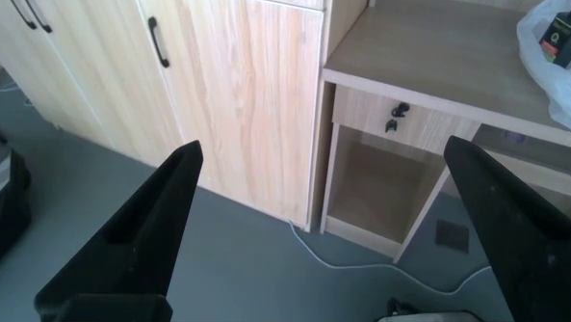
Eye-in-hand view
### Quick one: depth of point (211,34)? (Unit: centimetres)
64.1 cm

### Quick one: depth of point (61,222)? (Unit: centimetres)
103.8 cm

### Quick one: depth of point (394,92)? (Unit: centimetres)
56.4 cm

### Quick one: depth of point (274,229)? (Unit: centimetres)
105.2 cm

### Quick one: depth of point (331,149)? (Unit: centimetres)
76.3 cm

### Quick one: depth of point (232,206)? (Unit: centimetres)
109.8 cm

